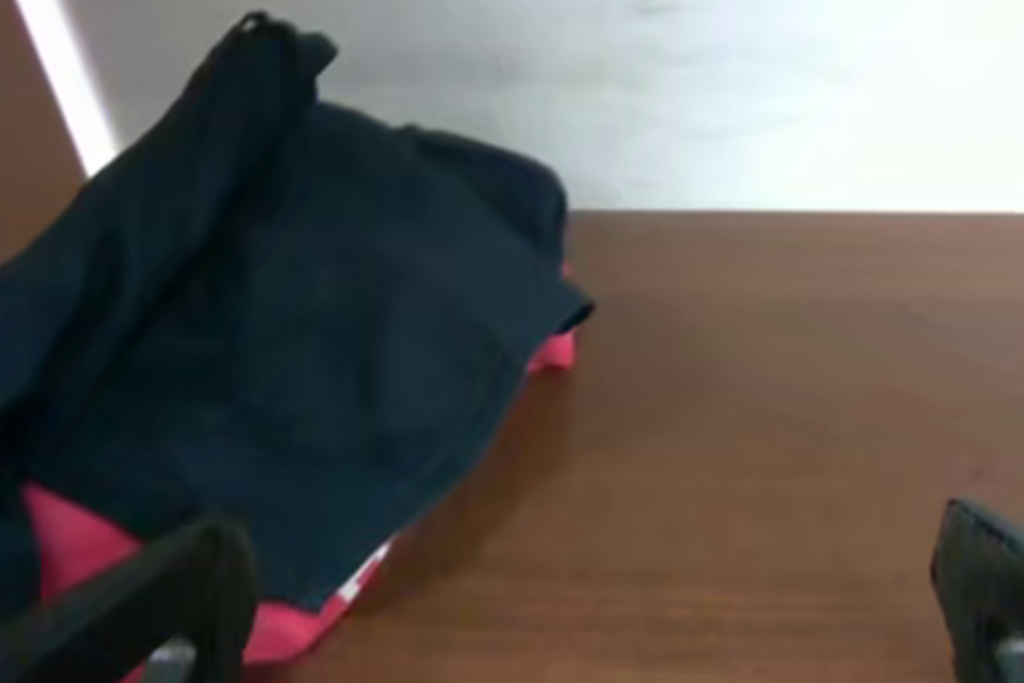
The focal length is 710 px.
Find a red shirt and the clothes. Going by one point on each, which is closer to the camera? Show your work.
Red shirt: pixel (90, 540), depth: about 25.1 cm
Clothes: pixel (275, 336), depth: about 31.4 cm
Compare the depths: 25.1 < 31.4
Closer to the camera: red shirt
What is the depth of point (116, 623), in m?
0.069
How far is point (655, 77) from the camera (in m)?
0.576
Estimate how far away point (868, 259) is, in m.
0.528
